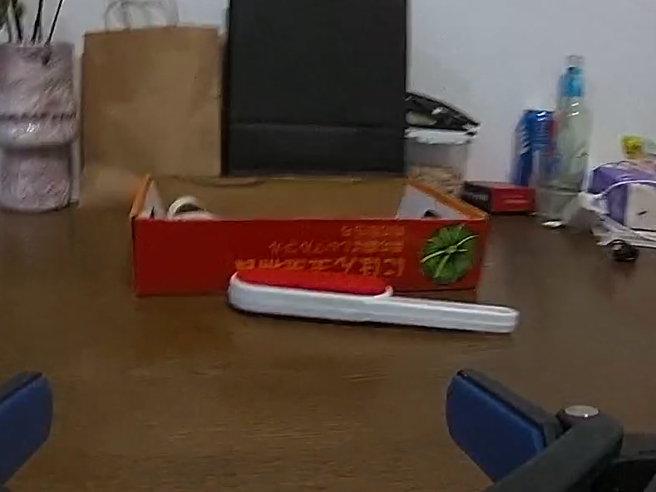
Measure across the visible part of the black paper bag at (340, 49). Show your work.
Actual size ≈ 25.8 cm
Endpoints: (226, 48), (407, 51)
Apparent size = √((407 − 226)² + (51 − 48)²) = 181 px
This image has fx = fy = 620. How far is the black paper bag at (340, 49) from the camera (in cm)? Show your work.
Depth = focal length × actual size ÷ apparent size = 620 × 25.8 ÷ 181 = 88.4 cm
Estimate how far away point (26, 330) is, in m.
0.46
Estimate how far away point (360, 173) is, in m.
0.88
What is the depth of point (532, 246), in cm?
73.4
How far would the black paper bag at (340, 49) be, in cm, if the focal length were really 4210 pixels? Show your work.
Depth = focal length × actual size ÷ apparent size = 4210 × 25.8 ÷ 181 = 600.1 cm
